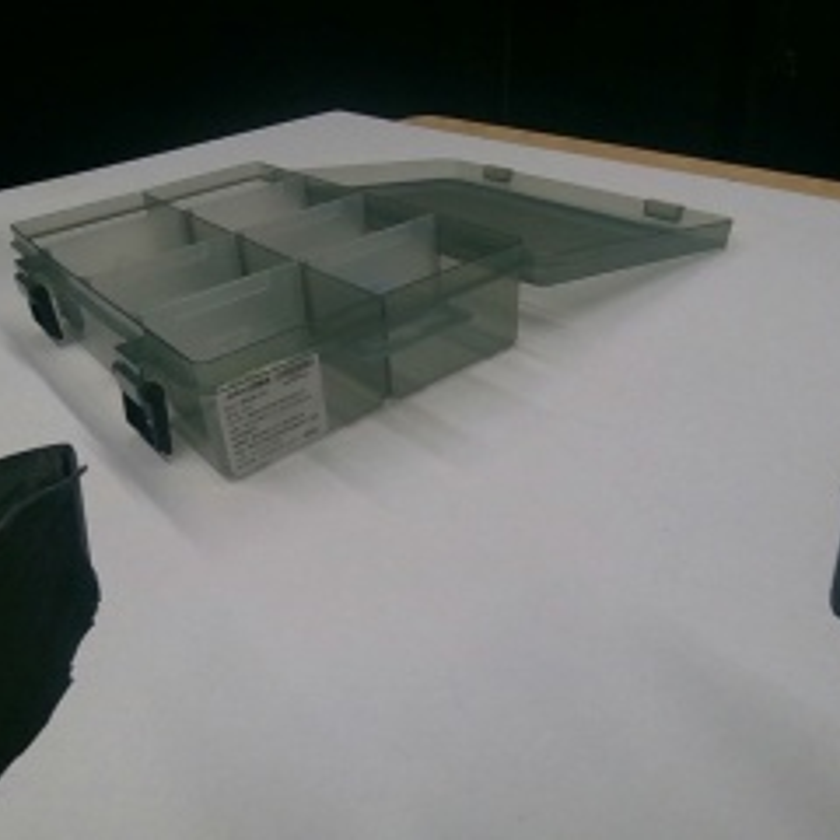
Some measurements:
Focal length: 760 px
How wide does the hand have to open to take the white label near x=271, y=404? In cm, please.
Looks like 3.3 centimetres.
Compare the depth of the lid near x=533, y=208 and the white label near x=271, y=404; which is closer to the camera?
Closer: the white label
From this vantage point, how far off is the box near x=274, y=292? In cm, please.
Depth: 26.9 centimetres.
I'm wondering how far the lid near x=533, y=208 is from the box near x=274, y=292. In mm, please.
I'd say 203 millimetres.
